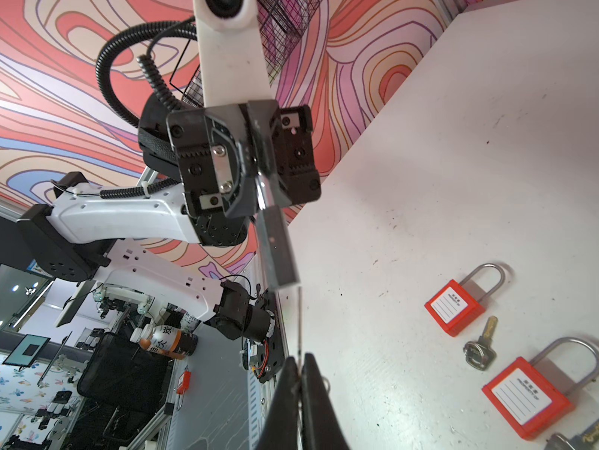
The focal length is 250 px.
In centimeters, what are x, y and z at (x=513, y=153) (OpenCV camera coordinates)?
(27.8, -8.7, 33.1)

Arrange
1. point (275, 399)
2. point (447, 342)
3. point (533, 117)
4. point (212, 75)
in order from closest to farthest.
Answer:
1. point (275, 399)
2. point (212, 75)
3. point (447, 342)
4. point (533, 117)

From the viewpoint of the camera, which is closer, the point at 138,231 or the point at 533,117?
the point at 138,231

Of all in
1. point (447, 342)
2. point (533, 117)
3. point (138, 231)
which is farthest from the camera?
point (533, 117)

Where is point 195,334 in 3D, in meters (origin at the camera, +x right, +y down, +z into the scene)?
(-0.357, 0.350, 0.857)

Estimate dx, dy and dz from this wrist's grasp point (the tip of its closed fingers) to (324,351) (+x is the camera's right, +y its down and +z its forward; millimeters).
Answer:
(42, 146, 323)

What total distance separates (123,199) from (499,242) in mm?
445

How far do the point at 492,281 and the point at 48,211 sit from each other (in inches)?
20.87

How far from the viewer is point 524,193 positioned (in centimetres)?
30.0

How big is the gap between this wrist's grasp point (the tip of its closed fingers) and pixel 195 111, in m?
0.149

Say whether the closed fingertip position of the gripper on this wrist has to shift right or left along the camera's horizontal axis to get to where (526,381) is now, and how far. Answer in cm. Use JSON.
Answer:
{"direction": "right", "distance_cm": 19.3}

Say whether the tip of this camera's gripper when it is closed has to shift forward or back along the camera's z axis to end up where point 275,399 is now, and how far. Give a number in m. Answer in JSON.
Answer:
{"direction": "back", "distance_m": 0.024}

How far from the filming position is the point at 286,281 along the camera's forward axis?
0.088 metres

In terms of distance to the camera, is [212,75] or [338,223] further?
[338,223]

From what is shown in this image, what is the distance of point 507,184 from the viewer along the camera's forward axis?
31.9 centimetres

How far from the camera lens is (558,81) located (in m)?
0.332

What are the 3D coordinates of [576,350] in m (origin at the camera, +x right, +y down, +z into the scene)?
(0.232, 0.098, 0.216)

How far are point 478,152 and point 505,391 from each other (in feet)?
0.949

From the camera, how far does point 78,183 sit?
1.077 feet

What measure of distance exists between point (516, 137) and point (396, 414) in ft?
1.190

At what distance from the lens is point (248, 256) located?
84.2cm

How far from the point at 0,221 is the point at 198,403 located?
702mm

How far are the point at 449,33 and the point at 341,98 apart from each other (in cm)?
26.2

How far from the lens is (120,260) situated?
0.376 m

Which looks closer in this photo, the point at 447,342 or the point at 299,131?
the point at 299,131

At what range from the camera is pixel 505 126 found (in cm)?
35.9

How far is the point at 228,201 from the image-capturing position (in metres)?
0.166
